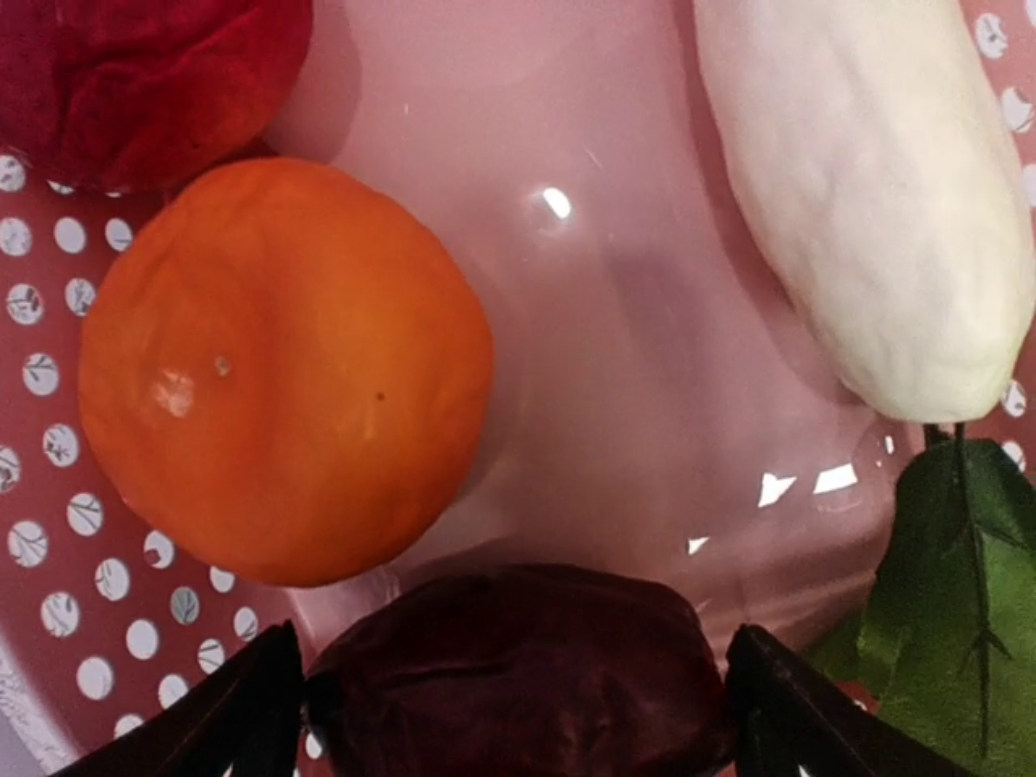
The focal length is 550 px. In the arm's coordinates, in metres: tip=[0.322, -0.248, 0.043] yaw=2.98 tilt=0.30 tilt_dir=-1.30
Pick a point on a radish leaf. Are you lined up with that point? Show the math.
Radish leaf: at (947, 567)
Spot straight below the gripper: (514, 660)
Gap right in the picture: about 0.081 m
Gap up in the picture: about 0.019 m
Picture right, in the arm's axes = (cos(yaw), sin(yaw)) = (cos(2.98), sin(2.98)) = (-0.987, 0.161)
Picture up, in the arm's axes = (-sin(yaw), cos(yaw)) = (-0.161, -0.987)
Move = gap right * picture right + gap up * picture up = 0.081 * (-0.987, 0.161) + 0.019 * (-0.161, -0.987) = (-0.083, -0.006) m
New position = tip + move = (0.322, -0.248) + (-0.083, -0.006) = (0.239, -0.254) m
Length of the move = sqrt((-0.083)^2 + (-0.006)^2) = 0.083 m
Lined up (within 0.02 m)? 0.083 >= 0.02, so no
